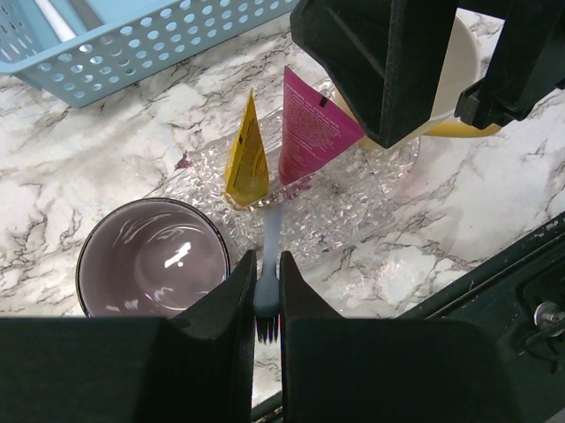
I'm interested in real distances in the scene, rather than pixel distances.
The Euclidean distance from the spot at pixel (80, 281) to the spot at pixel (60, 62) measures 0.148 m.
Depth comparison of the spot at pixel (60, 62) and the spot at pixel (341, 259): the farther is the spot at pixel (341, 259).
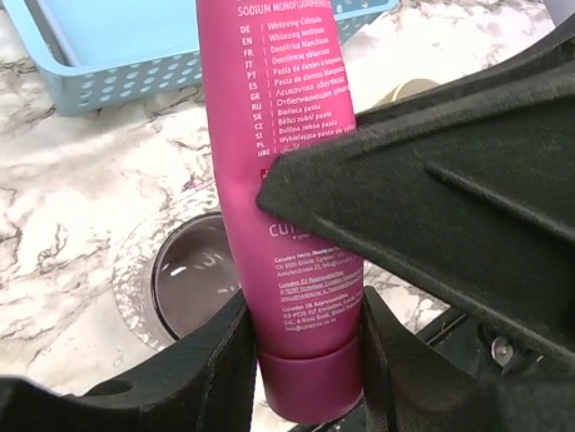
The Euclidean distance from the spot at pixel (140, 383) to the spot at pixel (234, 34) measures 0.067 m.
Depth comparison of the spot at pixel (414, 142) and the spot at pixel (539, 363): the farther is the spot at pixel (539, 363).
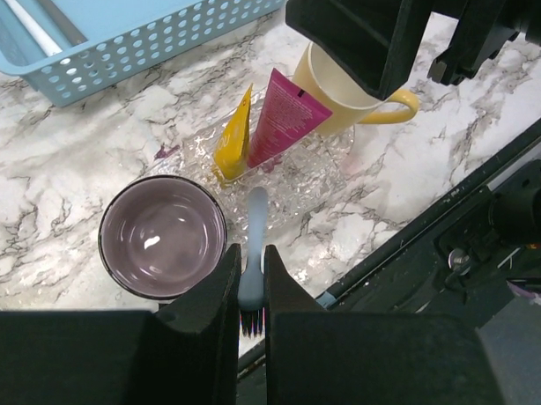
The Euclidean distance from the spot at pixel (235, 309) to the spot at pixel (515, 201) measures 0.412 m.
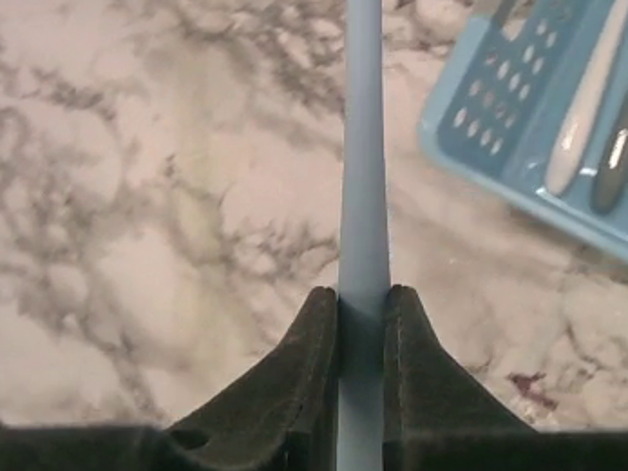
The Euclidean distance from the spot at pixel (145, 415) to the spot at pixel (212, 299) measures 0.085 m.
